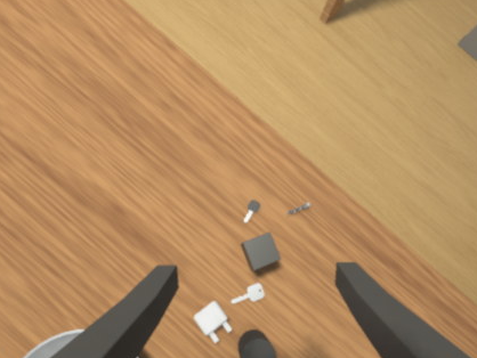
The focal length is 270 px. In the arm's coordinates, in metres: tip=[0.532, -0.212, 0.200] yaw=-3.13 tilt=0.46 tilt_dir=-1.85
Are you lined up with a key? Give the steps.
Key: at (251, 293)
Where the gripper would land: (230, 270)
Error right in the image ≈ 0.032 m
Error up in the image ≈ -0.035 m
Image right, in the arm's axes = (cos(yaw), sin(yaw)) = (cos(-3.13), sin(-3.13)) = (-1.000, -0.012)
Image up, in the arm's axes = (-sin(yaw), cos(yaw)) = (0.012, -1.000)
Move = error right · image right + error up · image up = 0.032 · (-1.000, -0.012) + (-0.035) · (0.012, -1.000) = (-0.032, 0.035) m
Target = tip + move = (0.532, -0.212) + (-0.032, 0.035) = (0.500, -0.177) m
Distance to move = √((-0.032)² + 0.035²) = 0.047 m
Lined up (within 0.02 m)? 0.047 ≥ 0.02, so no
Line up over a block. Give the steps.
Block: at (260, 251)
Where the gripper would land: (230, 270)
Error right in the image ≈ 0.040 m
Error up in the image ≈ 0.026 m
Image right, in the arm's axes = (cos(yaw), sin(yaw)) = (cos(-3.13), sin(-3.13)) = (-1.000, -0.012)
Image up, in the arm's axes = (-sin(yaw), cos(yaw)) = (0.012, -1.000)
Move = error right · image right + error up · image up = 0.040 · (-1.000, -0.012) + 0.026 · (0.012, -1.000) = (-0.040, -0.026) m
Target = tip + move = (0.532, -0.212) + (-0.040, -0.026) = (0.492, -0.238) m
Distance to move = √((-0.040)² + (-0.026)²) = 0.048 m
Already lined up (within 0.02 m)? 0.048 ≥ 0.02, so no
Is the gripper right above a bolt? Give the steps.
Bolt: at (298, 209)
Where the gripper would land: (230, 270)
Error right in the image ≈ 0.109 m
Error up in the image ≈ 0.095 m
Image right, in the arm's axes = (cos(yaw), sin(yaw)) = (cos(-3.13), sin(-3.13)) = (-1.000, -0.012)
Image up, in the arm's axes = (-sin(yaw), cos(yaw)) = (0.012, -1.000)
Move = error right · image right + error up · image up = 0.109 · (-1.000, -0.012) + 0.095 · (0.012, -1.000) = (-0.108, -0.096) m
Target = tip + move = (0.532, -0.212) + (-0.108, -0.096) = (0.424, -0.308) m
Distance to move = √((-0.108)² + (-0.096)²) = 0.144 m
Lined up (within 0.02 m)? 0.144 ≥ 0.02, so no
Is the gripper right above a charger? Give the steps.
Charger: at (211, 319)
Where the gripper would land: (230, 270)
Error right in the image ≈ -0.026 m
Error up in the image ≈ -0.067 m
Image right, in the arm's axes = (cos(yaw), sin(yaw)) = (cos(-3.13), sin(-3.13)) = (-1.000, -0.012)
Image up, in the arm's axes = (-sin(yaw), cos(yaw)) = (0.012, -1.000)
Move = error right · image right + error up · image up = -0.026 · (-1.000, -0.012) + (-0.067) · (0.012, -1.000) = (0.025, 0.067) m
Target = tip + move = (0.532, -0.212) + (0.025, 0.067) = (0.557, -0.145) m
Distance to move = √(0.025² + 0.067²) = 0.072 m
Lined up (within 0.02 m)? 0.072 ≥ 0.02, so no
